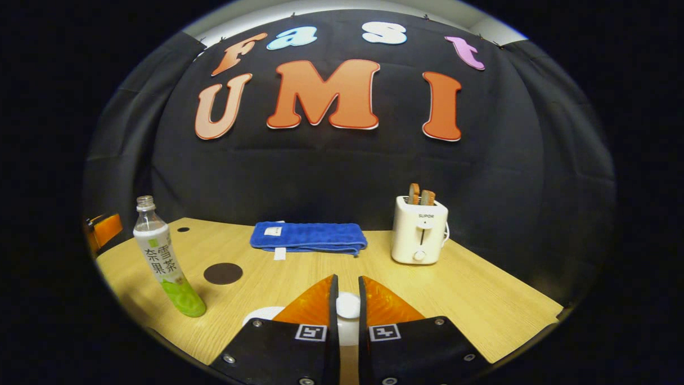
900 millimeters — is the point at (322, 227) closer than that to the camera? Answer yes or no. Yes.
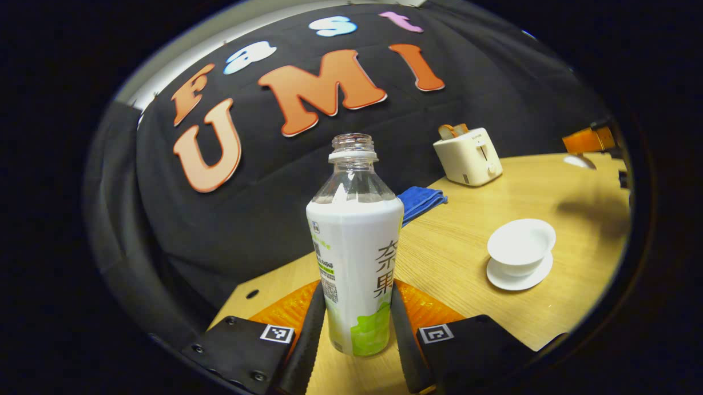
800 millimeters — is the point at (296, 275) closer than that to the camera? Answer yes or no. Yes.
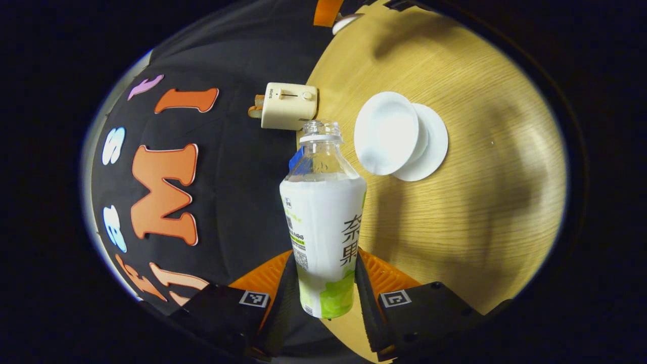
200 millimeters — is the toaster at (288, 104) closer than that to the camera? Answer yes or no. No.
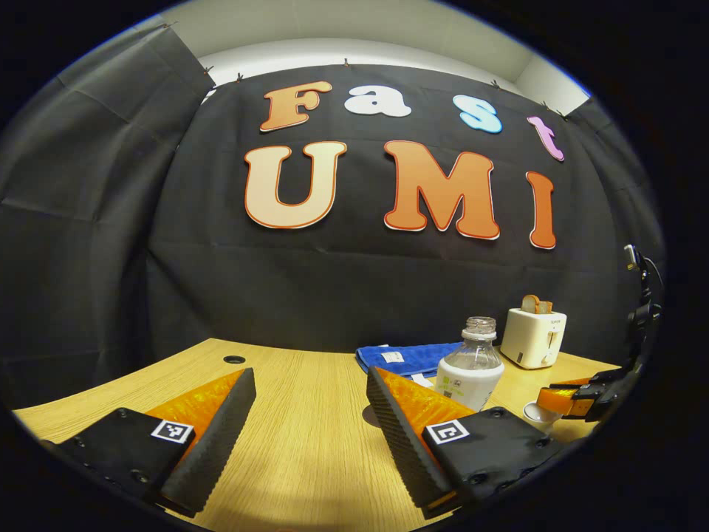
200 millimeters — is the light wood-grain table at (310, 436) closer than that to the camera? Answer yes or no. No.
